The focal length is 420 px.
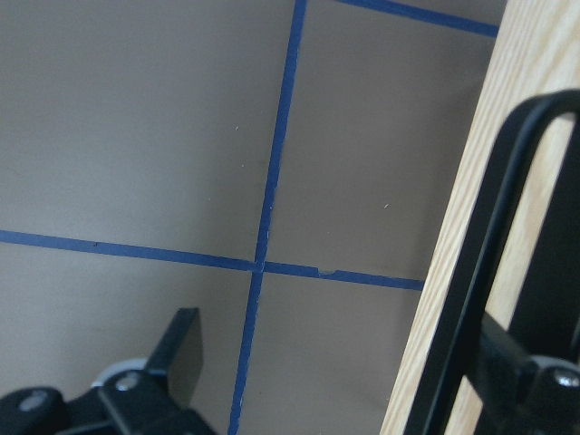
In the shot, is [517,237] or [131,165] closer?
[517,237]

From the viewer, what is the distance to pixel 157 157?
35.4 cm

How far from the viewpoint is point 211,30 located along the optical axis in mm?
343

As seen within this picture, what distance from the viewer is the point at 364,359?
407mm

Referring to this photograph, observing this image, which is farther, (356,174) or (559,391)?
(356,174)

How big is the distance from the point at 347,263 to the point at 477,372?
0.855ft

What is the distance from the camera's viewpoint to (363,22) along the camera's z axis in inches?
13.99

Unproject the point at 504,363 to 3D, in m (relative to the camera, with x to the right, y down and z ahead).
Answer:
(0.054, 0.039, 0.111)

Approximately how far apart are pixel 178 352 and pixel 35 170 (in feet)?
0.99

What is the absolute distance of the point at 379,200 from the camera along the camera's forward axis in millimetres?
382

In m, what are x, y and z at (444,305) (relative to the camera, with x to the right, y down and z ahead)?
(0.047, 0.029, 0.136)

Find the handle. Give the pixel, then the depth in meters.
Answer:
(480,273), 0.123 meters

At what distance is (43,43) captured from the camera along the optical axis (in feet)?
1.08

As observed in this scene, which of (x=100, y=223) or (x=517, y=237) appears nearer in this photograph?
(x=517, y=237)

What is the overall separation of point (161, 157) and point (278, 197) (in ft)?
0.34

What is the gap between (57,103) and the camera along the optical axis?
0.34 metres

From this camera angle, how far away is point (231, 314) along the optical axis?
38.3 cm

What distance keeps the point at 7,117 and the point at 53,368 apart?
0.22 meters
